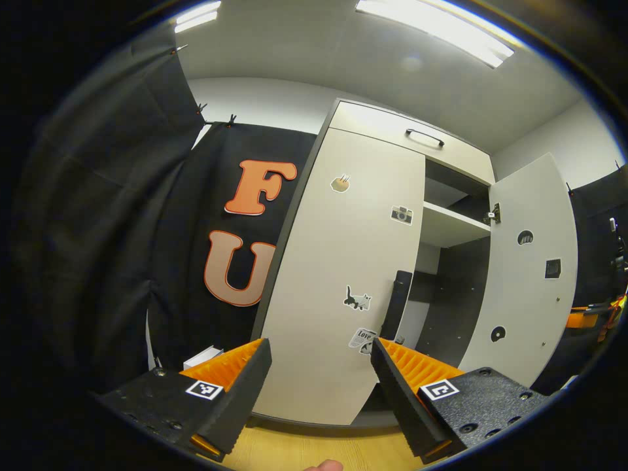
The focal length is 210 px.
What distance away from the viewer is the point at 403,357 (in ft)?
0.334

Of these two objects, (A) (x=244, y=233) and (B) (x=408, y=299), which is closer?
(B) (x=408, y=299)

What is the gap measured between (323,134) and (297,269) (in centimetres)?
35.2

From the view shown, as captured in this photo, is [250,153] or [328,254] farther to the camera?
[250,153]

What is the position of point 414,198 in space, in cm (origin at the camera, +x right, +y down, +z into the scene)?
(21.7, -9.2, 41.0)

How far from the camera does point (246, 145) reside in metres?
0.881

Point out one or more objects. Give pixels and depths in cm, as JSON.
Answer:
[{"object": "shelves", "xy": [449, 226], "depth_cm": 46.6}]

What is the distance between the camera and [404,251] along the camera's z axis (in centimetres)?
38.2

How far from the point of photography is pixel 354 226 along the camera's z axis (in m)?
0.389

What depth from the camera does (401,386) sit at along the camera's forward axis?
71mm

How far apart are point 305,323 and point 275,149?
0.852 m

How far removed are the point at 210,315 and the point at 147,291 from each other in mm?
297

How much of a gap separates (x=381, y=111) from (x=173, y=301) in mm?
1080

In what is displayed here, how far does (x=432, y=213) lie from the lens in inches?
16.98

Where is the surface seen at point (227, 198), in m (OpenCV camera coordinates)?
(-0.365, -0.177, 0.816)

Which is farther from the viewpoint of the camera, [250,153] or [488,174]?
[250,153]

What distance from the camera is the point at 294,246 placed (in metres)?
0.377

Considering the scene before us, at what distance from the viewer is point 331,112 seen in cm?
47.2
